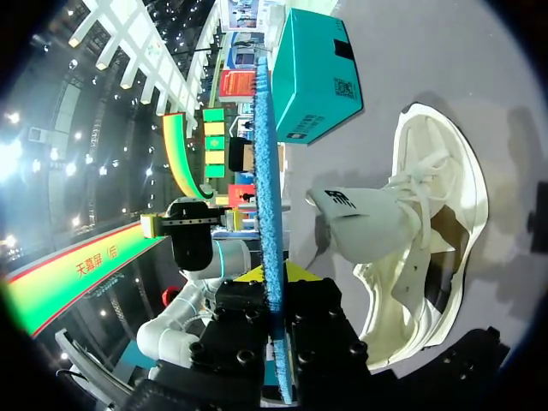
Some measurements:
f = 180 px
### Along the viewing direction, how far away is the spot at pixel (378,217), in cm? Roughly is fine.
It's 10 cm away.

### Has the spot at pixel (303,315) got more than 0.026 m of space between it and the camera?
yes

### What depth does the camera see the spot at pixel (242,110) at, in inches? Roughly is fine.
Roughly 270 in.

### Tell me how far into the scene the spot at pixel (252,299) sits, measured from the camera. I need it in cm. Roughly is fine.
Looks like 7 cm.

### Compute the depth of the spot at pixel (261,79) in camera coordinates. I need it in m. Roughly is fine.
0.07 m.

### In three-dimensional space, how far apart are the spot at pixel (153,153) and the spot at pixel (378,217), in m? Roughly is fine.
That's roughly 7.94 m.

